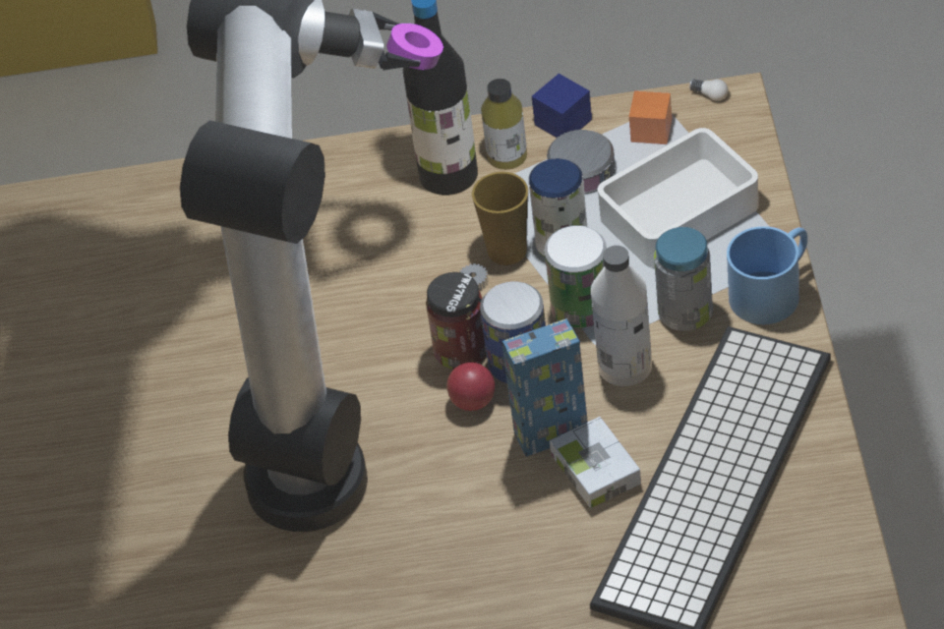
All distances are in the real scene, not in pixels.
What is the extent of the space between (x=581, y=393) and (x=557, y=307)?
184mm

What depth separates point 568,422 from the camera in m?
3.433

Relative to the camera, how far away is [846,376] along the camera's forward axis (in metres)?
4.515

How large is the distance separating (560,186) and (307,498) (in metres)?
0.500

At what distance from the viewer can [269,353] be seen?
3227 millimetres

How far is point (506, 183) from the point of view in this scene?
361.9 centimetres

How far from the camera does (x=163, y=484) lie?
3474 mm

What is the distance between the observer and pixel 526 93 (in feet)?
16.355

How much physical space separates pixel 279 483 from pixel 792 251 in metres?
0.676

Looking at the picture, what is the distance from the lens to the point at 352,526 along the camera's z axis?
3407 millimetres

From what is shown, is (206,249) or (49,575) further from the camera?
(206,249)

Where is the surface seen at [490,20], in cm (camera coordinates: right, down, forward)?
(3.1, -50.9, 511.3)

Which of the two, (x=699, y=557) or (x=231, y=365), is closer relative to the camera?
(x=699, y=557)

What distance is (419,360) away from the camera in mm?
3564

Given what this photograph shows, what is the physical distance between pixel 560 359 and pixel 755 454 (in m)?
0.256

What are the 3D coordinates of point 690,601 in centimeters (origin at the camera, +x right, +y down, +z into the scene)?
(24.2, 31.8, 327.2)

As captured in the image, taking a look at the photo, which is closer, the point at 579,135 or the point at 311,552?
the point at 311,552
